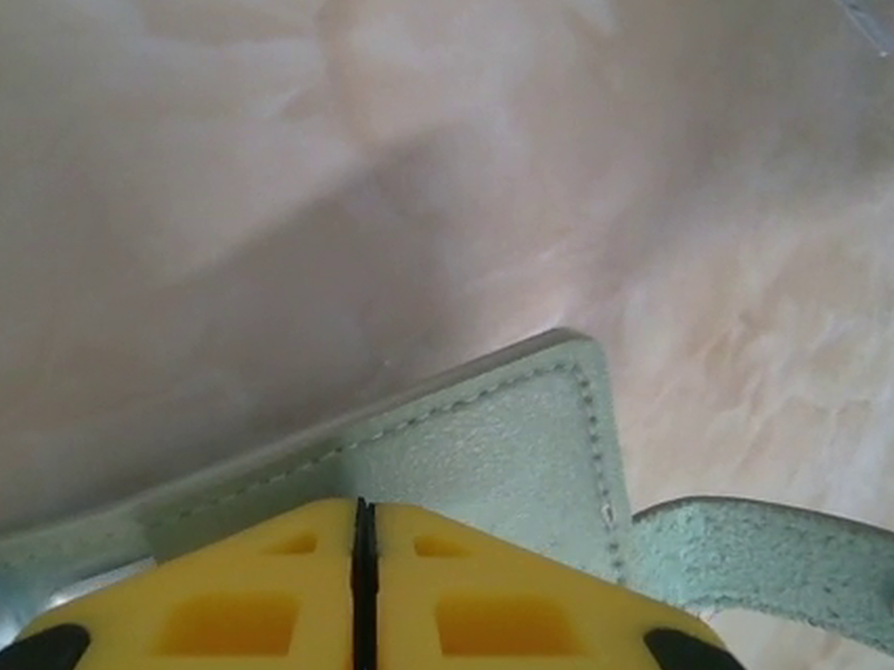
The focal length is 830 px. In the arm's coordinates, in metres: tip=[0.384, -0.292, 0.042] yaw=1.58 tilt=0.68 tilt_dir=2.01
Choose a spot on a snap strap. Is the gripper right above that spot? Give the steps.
Snap strap: at (817, 581)
Spot straight below the gripper: (315, 503)
Gap right in the image ≈ 0.062 m
Gap up in the image ≈ -0.017 m
Image right, in the arm's axes = (cos(yaw), sin(yaw)) = (cos(1.58), sin(1.58)) = (-0.009, 1.000)
Image up, in the arm's axes = (-sin(yaw), cos(yaw)) = (-1.000, -0.009)
Move = gap right · image right + gap up · image up = 0.062 · (-0.009, 1.000) + (-0.017) · (-1.000, -0.009) = (0.016, 0.062) m
Target = tip + move = (0.384, -0.292) + (0.016, 0.062) = (0.400, -0.230) m
Length of the move = √(0.016² + 0.062²) = 0.064 m
Lined up (within 0.02 m)? 0.064 ≥ 0.02, so no
